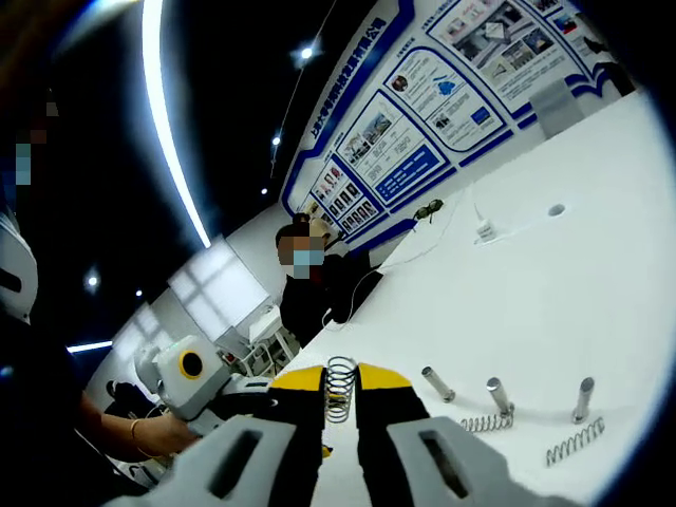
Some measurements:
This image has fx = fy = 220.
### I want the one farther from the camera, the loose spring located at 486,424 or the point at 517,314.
the point at 517,314

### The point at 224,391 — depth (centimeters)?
17.1 cm

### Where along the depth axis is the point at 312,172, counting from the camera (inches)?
137.0 in

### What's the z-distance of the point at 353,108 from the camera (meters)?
2.154 m

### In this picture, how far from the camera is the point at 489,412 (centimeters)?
13.9 cm

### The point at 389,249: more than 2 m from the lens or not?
yes

